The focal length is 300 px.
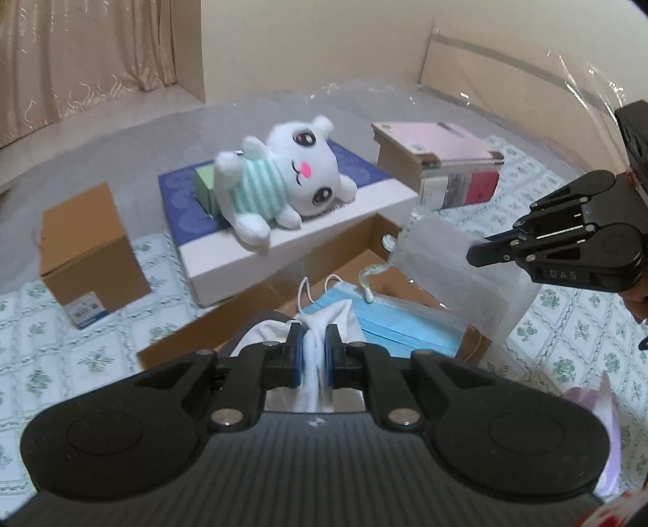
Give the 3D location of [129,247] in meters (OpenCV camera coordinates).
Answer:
(-0.216, -0.010, 0.303)

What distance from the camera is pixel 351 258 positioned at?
41.2 centimetres

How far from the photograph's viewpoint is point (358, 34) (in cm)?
110.3

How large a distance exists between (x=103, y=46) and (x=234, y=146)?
52.94 inches

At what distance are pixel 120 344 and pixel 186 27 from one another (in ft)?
4.163

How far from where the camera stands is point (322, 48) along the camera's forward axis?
1075mm

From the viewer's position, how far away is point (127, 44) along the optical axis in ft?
3.564

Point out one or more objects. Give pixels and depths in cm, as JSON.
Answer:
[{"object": "closed brown carton", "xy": [86, 251], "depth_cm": 26.5}, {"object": "green-patterned sheet", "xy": [567, 315], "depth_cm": 35.1}, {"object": "white plush toy", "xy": [283, 178], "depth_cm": 33.5}, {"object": "open cardboard box", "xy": [376, 230], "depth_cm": 40.8}, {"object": "blue-topped box", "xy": [283, 251], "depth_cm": 36.2}, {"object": "blue mask", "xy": [397, 320], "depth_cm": 30.9}]

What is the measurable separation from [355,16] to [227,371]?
4.826 ft

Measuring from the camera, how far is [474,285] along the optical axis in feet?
0.770

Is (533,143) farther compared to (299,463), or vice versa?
(533,143)

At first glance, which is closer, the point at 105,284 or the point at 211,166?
the point at 105,284

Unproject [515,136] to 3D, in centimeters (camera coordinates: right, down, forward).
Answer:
(85.3, -51.5, 101.0)

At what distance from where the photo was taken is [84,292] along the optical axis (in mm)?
279

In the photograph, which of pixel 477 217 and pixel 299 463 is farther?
pixel 477 217

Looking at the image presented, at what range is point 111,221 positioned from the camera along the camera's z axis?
306mm

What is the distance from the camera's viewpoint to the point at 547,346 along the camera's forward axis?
316 mm

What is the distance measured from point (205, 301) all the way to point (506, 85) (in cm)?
155.4
